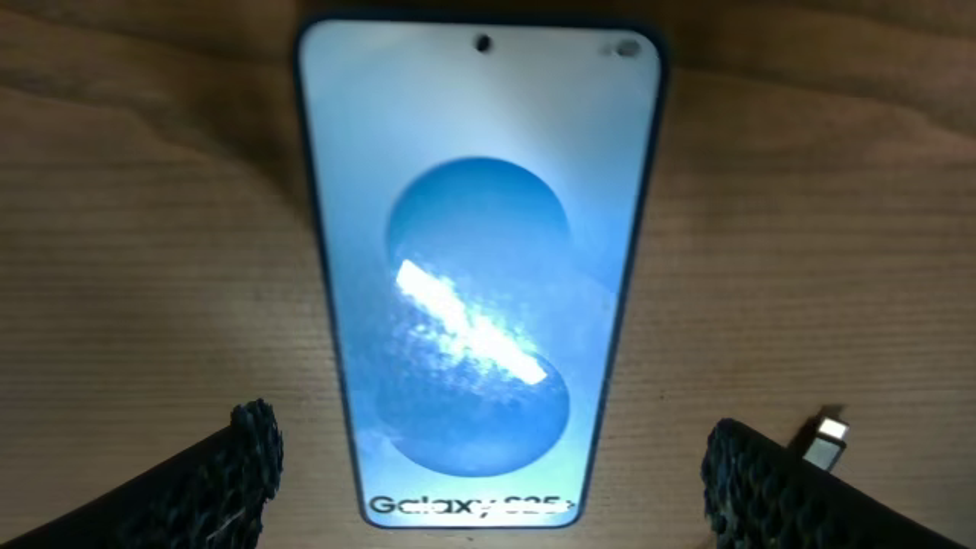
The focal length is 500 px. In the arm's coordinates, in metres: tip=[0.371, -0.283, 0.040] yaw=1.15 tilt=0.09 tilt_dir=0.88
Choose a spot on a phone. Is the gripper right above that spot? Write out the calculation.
Phone: pixel (479, 116)
Spot straight below the gripper: (475, 339)
Offset right in the image ~ 0.001 m
Offset up in the image ~ 0.055 m
Image right, in the arm's axes = (cos(yaw), sin(yaw)) = (cos(1.15), sin(1.15)) = (0.408, 0.913)
Image up, in the arm's axes = (-sin(yaw), cos(yaw)) = (-0.913, 0.408)
Move = offset right * image right + offset up * image up = 0.001 * (0.408, 0.913) + 0.055 * (-0.913, 0.408) = (-0.050, 0.023) m
Target = tip + move = (0.371, -0.283) + (-0.050, 0.023) = (0.321, -0.260) m
Distance to move = sqrt((-0.050)**2 + 0.023**2) = 0.055 m
Lined up (within 0.02 m)? 0.055 >= 0.02, so no
